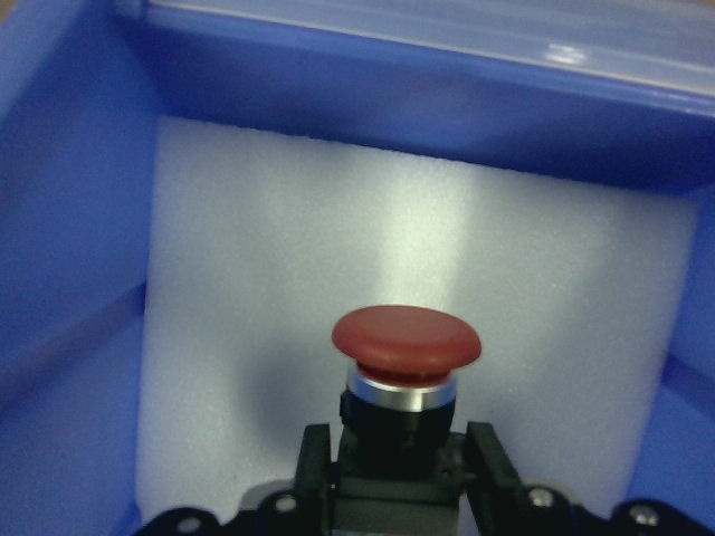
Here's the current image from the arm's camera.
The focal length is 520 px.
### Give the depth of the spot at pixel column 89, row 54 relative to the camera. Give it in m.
0.112

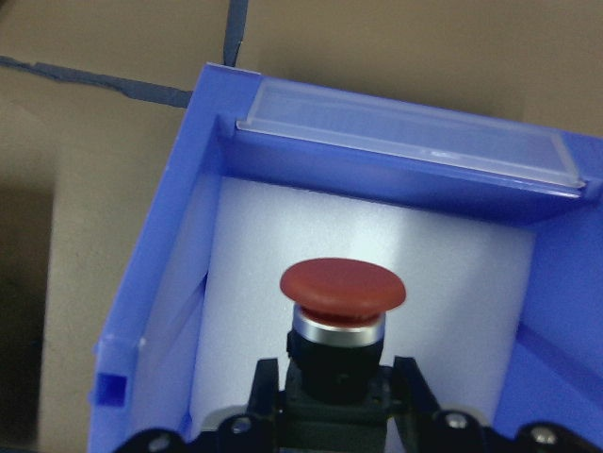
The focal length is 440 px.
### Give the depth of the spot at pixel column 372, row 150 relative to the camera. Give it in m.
0.190

